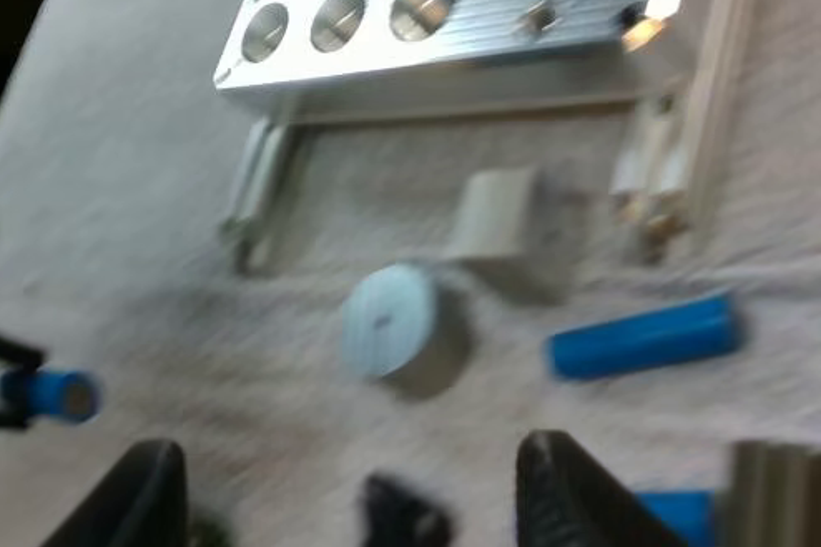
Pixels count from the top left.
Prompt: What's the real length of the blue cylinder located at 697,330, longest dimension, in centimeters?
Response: I'd say 6.5 cm.

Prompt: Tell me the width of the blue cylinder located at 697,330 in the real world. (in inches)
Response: 0.7 in or so.

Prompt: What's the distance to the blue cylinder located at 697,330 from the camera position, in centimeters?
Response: Around 33.4 cm.

